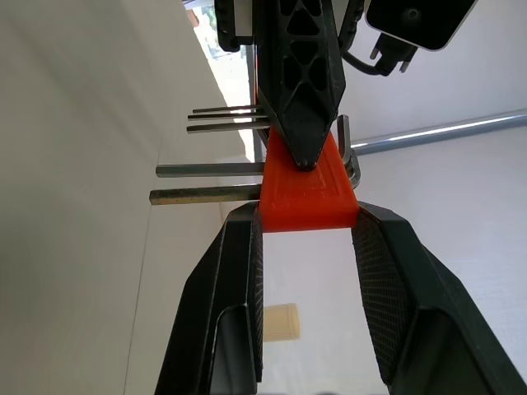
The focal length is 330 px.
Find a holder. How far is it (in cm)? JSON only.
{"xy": [305, 192], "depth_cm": 9.2}
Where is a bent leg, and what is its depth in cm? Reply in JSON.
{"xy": [352, 161], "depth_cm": 13.3}
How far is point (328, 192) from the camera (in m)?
0.092
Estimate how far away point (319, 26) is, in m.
0.101
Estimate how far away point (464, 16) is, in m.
0.132
